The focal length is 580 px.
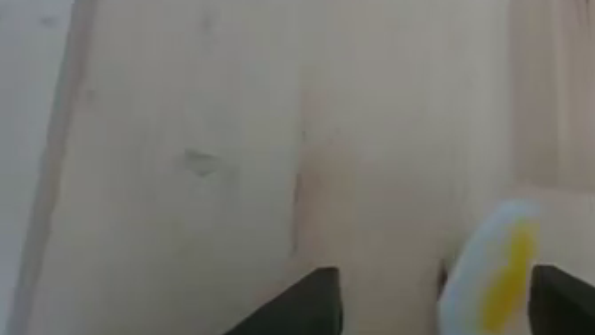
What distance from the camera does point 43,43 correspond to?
0.107 m

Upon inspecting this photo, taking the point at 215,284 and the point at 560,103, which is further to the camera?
the point at 560,103

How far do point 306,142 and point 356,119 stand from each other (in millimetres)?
12

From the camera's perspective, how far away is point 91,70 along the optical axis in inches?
4.23

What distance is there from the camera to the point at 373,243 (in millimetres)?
113

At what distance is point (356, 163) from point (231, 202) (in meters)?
0.026

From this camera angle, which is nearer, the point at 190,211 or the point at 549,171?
the point at 190,211

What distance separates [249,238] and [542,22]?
92 mm

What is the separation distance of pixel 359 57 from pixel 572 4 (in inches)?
2.60

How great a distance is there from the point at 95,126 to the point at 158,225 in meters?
0.020

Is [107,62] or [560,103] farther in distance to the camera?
[560,103]

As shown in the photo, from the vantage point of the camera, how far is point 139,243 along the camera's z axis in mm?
102

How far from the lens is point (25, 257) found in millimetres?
97

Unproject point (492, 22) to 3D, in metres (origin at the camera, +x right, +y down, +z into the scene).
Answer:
(0.047, -0.035, 0.135)

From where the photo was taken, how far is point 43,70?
105 millimetres

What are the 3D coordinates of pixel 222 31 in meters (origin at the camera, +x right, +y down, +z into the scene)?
(-0.014, -0.026, 0.116)

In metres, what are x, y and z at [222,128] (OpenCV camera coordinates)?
(-0.013, -0.007, 0.111)

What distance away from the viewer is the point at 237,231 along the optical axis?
107mm

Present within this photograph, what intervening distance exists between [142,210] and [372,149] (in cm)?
4.5

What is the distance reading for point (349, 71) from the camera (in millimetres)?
121

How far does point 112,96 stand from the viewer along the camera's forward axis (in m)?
0.107
